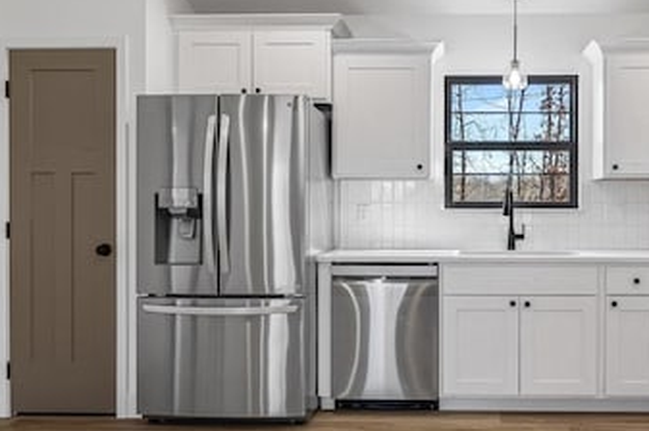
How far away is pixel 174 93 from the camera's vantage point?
14.9 ft

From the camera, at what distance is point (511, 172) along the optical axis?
4.71m

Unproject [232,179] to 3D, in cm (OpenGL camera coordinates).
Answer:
(-47, 19, -394)

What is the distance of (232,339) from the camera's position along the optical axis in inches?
156

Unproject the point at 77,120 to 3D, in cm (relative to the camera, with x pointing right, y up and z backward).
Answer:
(-134, 53, -428)

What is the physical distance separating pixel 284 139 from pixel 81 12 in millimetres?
1381

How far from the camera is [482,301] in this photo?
402 centimetres

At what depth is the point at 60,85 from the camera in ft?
14.1

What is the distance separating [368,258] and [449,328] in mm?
599

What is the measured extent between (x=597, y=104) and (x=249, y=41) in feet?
7.06

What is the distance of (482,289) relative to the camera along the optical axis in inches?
159

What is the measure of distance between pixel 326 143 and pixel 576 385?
6.64 feet

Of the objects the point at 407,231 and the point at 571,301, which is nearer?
the point at 571,301

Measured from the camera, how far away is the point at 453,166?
4763 mm

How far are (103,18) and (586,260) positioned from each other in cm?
299

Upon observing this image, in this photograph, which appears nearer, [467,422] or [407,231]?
[467,422]

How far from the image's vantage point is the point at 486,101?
4.75 metres

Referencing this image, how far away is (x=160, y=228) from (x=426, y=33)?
6.98 feet

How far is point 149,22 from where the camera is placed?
13.9ft

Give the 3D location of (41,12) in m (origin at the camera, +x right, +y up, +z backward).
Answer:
(-1.55, 1.13, -4.31)

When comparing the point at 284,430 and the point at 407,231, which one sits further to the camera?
the point at 407,231
